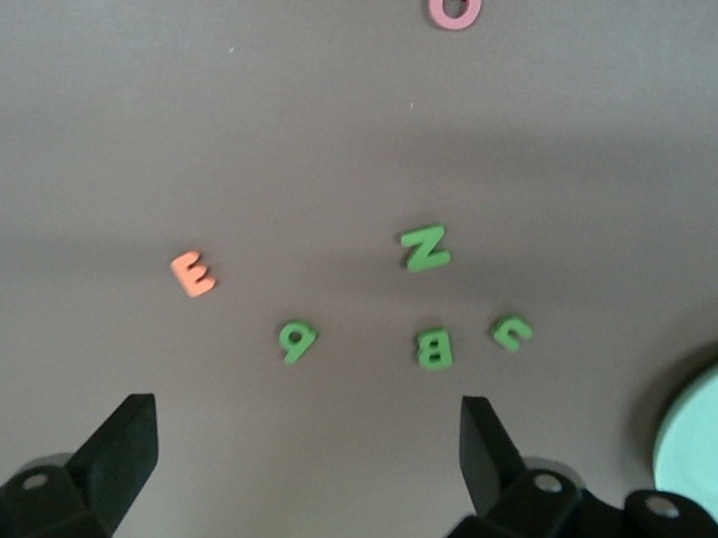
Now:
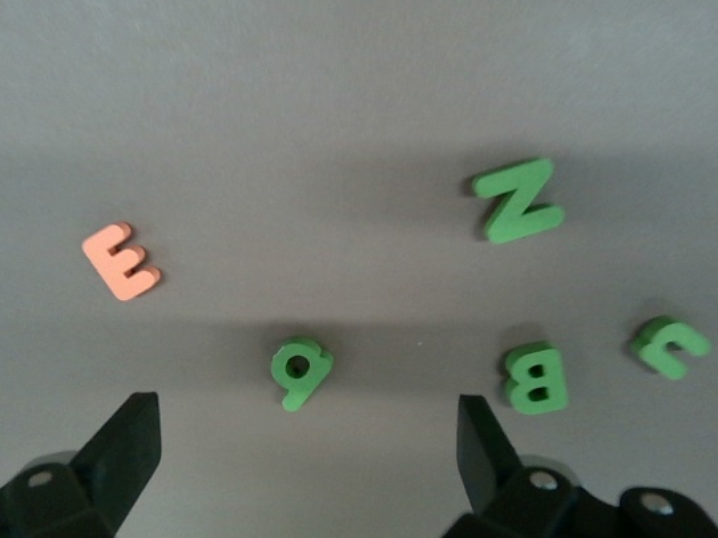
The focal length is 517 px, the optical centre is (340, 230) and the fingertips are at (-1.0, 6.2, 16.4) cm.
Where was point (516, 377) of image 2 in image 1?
[422, 347]
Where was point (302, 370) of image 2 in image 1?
[297, 340]
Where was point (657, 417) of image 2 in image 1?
[504, 373]
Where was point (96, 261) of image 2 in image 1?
[177, 273]
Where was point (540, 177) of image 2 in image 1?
[437, 235]
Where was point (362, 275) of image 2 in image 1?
[335, 286]
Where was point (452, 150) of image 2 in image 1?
[389, 217]
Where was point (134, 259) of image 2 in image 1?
[201, 272]
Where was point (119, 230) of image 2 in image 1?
[193, 255]
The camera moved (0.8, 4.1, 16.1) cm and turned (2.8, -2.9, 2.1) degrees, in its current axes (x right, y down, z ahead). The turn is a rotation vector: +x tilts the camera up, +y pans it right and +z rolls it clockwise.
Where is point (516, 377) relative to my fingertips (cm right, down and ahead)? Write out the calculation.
In image 1: (422, 347)
Lens distortion: small
Corrected for the turn = (422, 347) rotated by (-2.8, 2.9, -2.1) degrees = (455, 371)
Shift in x = 455 - 516 = -61 px
Pixels from centre = 455 - 340 = 115 px
Depth = (focal length * move right - pixels from centre * move ahead) / shift = (517 * 0.8 - 115 * 16.1) / (-61) = (413.6 - 1851.5) / (-61) = -1437.9 / (-61) = 23.6 cm
Right of the camera = (x - centre x) * depth / focal length = (516 - 340) * 23.6 / 517 = 8.0 cm
Down from the camera = (y - centre y) * depth / focal length = (377 - 230) * 23.6 / 517 = 6.7 cm
From the fingertips = (right, down, depth) - fingertips = (8.0, 6.7, 23.6) - (-1.0, 6.2, 16.4) = (9.0, 0.5, 7.2) cm
Between the fingers? no
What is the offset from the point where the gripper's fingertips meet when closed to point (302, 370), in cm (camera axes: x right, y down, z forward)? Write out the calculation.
In image 1: (297, 340)
Lens distortion: small
Corrected for the turn = (297, 340) rotated by (-2.8, 2.9, -2.1) degrees = (327, 367)
Shift in x = 327 - 302 = 25 px
Pixels from centre = 327 - 340 = -13 px
Depth = (focal length * move right - pixels from centre * move ahead) / shift = (517 * 0.8 - (-13) * 16.1) / 25 = (413.6 - (-209.3)) / 25 = 622.9 / 25 = 24.9 cm
Right of the camera = (x - centre x) * depth / focal length = (302 - 340) * 24.9 / 517 = -1.8 cm
Down from the camera = (y - centre y) * depth / focal length = (370 - 230) * 24.9 / 517 = 6.7 cm
From the fingertips = (right, down, depth) - fingertips = (-1.8, 6.7, 24.9) - (-1.0, 6.2, 16.4) = (-0.8, 0.5, 8.5) cm
Between the fingers? no
